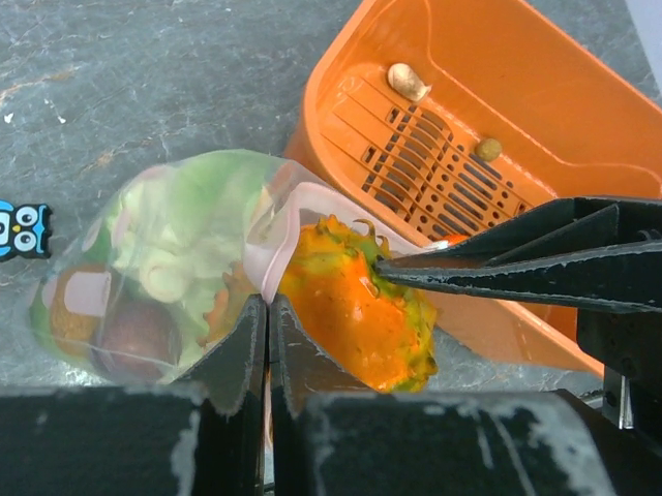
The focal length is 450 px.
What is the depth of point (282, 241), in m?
0.158
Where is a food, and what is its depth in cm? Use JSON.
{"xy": [403, 80], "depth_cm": 50.9}
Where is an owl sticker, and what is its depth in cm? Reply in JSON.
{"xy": [7, 235], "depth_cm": 38.6}
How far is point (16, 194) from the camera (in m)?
0.412
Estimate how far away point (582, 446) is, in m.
0.031
